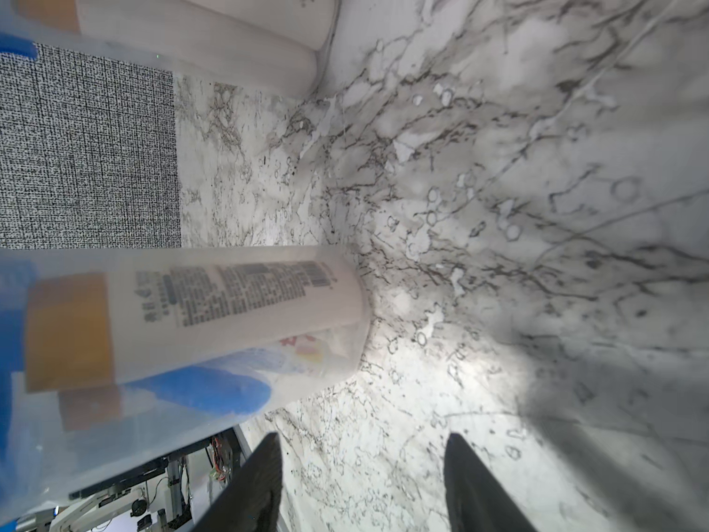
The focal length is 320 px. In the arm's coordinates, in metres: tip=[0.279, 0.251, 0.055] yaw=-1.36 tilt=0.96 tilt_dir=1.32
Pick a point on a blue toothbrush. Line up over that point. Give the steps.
Blue toothbrush: pixel (206, 391)
Where the gripper would land: (457, 407)
Gap right in the image: about -0.047 m
Gap up in the image: about 0.011 m
Image right, in the arm's axes = (cos(yaw), sin(yaw)) = (cos(-1.36), sin(-1.36)) = (0.209, -0.978)
Image up, in the arm's axes = (-sin(yaw), cos(yaw)) = (0.978, 0.209)
Move = gap right * image right + gap up * image up = -0.047 * (0.209, -0.978) + 0.011 * (0.978, 0.209) = (0.001, 0.048) m
Target = tip + move = (0.279, 0.251) + (0.001, 0.048) = (0.280, 0.299) m
Distance to move = sqrt(0.001^2 + 0.048^2) = 0.048 m
Lined up before moving (within 0.02 m)? 0.048 >= 0.02, so no
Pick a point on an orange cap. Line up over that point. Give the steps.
Orange cap: pixel (70, 330)
Where the gripper would land: (457, 407)
Gap right in the image: about -0.046 m
Gap up in the image: about 0.037 m
Image right, in the arm's axes = (cos(yaw), sin(yaw)) = (cos(-1.36), sin(-1.36)) = (0.209, -0.978)
Image up, in the arm's axes = (-sin(yaw), cos(yaw)) = (0.978, 0.209)
Move = gap right * image right + gap up * image up = -0.046 * (0.209, -0.978) + 0.037 * (0.978, 0.209) = (0.027, 0.053) m
Target = tip + move = (0.279, 0.251) + (0.027, 0.053) = (0.306, 0.304) m
Distance to move = sqrt(0.027^2 + 0.053^2) = 0.059 m
Lined up before moving (within 0.02 m)? 0.059 >= 0.02, so no
